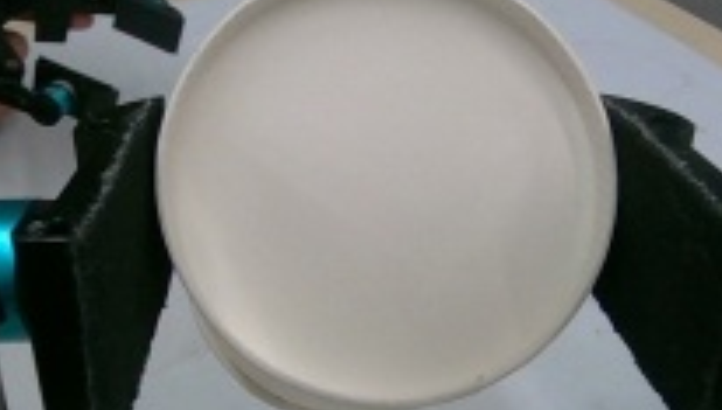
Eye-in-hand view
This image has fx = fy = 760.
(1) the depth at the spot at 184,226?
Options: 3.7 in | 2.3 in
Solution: 3.7 in
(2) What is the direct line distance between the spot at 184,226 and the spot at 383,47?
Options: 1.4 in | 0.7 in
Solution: 1.4 in
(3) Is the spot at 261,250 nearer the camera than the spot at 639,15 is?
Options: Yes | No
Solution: Yes
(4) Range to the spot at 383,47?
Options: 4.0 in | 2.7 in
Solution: 4.0 in
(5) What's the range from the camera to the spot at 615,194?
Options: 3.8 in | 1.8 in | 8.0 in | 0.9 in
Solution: 3.8 in
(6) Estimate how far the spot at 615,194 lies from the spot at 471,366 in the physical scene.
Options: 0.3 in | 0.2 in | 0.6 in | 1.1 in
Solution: 1.1 in
